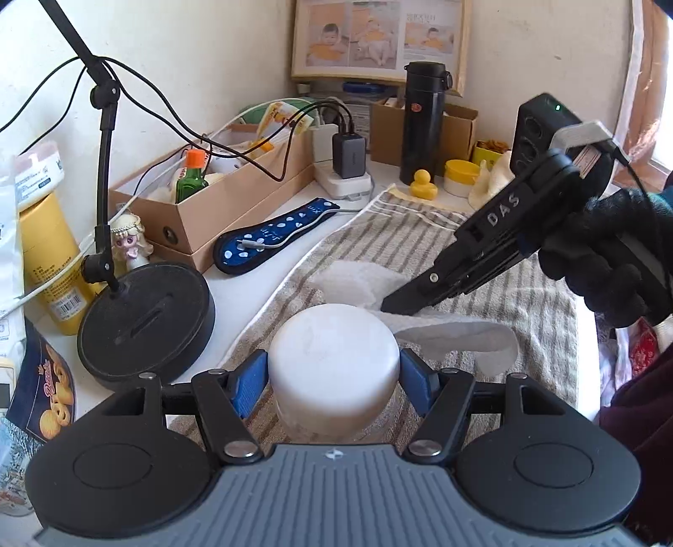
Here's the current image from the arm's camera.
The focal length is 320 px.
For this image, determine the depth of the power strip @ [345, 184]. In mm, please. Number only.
458
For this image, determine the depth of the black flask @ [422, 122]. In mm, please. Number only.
428
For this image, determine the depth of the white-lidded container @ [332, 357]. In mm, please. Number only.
121
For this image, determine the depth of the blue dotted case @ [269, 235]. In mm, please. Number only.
387
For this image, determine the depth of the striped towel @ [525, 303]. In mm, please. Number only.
296
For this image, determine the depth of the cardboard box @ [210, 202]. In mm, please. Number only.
327
